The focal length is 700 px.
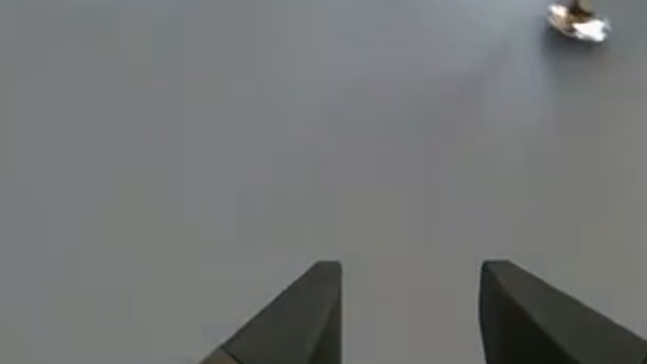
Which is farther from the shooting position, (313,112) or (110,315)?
(313,112)

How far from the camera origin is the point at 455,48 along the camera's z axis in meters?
0.42

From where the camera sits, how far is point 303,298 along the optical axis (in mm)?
89

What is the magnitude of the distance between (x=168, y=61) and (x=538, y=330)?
34.9 centimetres

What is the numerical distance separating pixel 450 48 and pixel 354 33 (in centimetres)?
6.0

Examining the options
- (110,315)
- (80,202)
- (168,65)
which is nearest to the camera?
(110,315)

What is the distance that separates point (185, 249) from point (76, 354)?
0.205ft

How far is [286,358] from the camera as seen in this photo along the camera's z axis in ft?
0.23

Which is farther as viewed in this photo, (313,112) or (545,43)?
(545,43)

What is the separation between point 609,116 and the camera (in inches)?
15.23

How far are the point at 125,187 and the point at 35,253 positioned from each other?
0.166ft

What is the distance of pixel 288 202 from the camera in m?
0.33

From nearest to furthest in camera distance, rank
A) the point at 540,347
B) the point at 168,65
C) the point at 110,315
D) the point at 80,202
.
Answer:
the point at 540,347 < the point at 110,315 < the point at 80,202 < the point at 168,65

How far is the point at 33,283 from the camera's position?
0.937ft

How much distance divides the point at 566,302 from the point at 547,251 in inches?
9.35

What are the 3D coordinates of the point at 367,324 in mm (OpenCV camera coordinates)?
(18, 57, 280)

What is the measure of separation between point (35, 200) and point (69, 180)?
18mm

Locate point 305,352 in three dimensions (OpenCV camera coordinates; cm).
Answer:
(-0.2, 1.8, 7.2)

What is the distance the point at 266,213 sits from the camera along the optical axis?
32.0 centimetres

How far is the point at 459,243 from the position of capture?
0.31 metres

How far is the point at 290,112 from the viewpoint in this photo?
37.3 cm

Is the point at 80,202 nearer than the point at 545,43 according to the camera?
Yes

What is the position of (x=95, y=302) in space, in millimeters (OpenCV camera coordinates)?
(-91, 48, 280)
